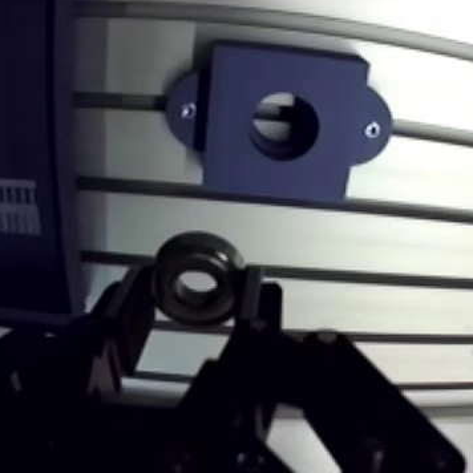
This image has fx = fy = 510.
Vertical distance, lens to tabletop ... 26.1 cm
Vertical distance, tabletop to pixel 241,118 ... 2.3 cm
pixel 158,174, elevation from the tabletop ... 0.0 cm
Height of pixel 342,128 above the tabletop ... 2.3 cm
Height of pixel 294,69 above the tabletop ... 2.2 cm
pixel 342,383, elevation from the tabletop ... 18.2 cm
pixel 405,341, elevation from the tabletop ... 0.0 cm
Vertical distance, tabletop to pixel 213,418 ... 19.8 cm
